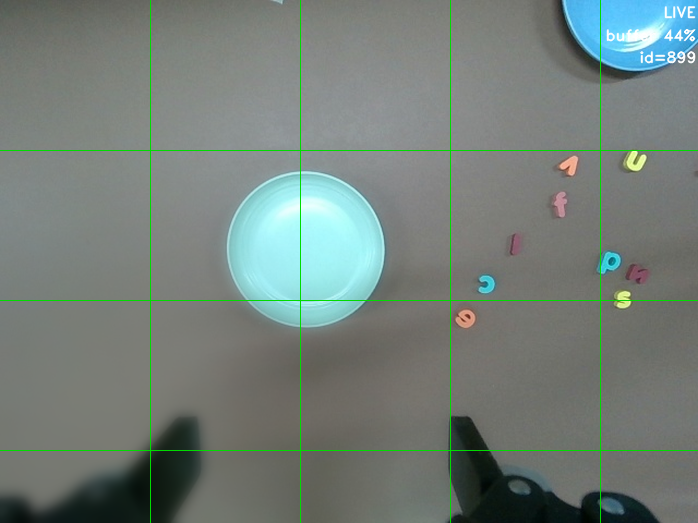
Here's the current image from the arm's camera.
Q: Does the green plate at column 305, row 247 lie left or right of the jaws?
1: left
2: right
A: 1
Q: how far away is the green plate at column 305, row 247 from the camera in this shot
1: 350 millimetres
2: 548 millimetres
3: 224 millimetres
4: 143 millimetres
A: 2
